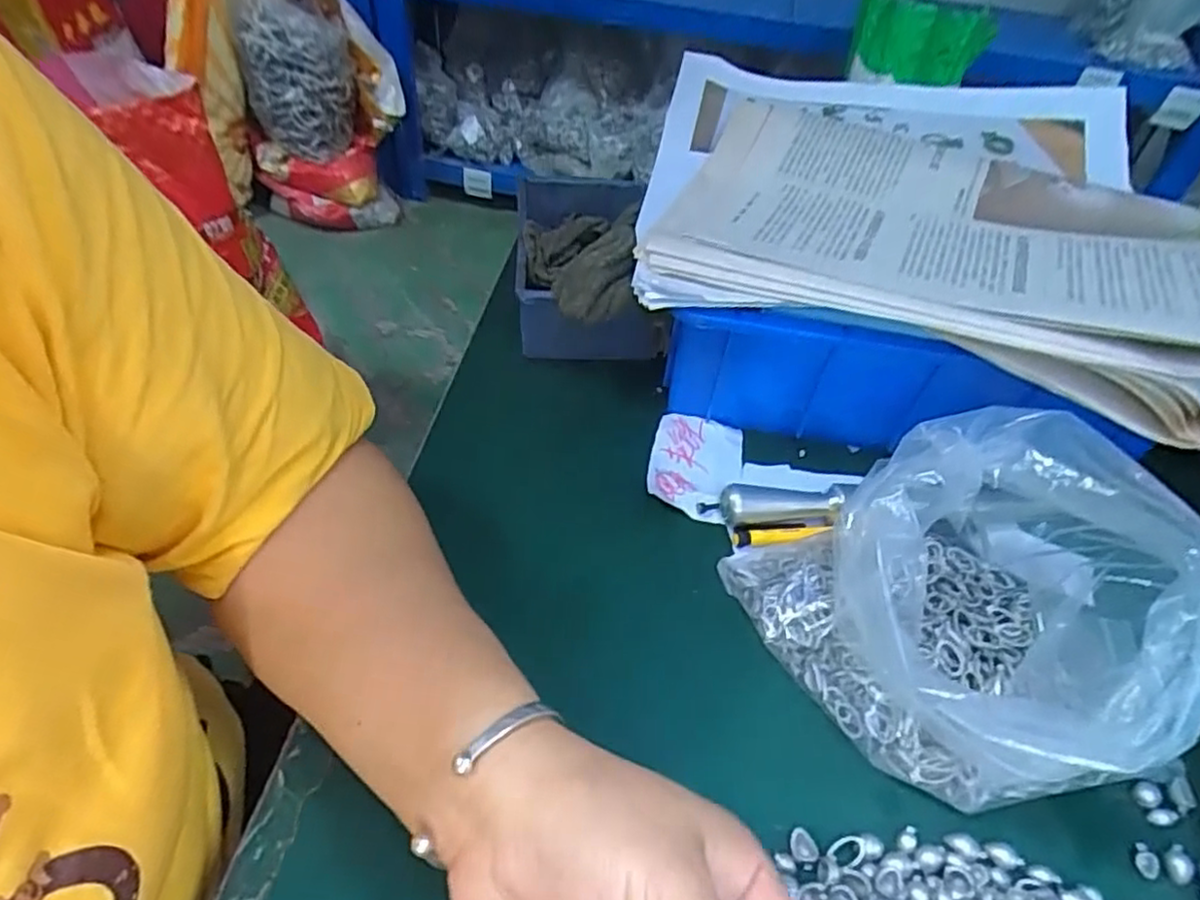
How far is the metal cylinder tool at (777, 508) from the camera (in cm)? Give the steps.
Edge pixels: (716, 504), (843, 504)
True size parallel to the image plane ≈ 6.8 cm
Size in pixels = 843 - 716 = 127 px
Focal length ≈ 680 px
Distance from the camera = focal length * true size / size in pixels = 680 * 6.8 / 127 = 36.4 cm
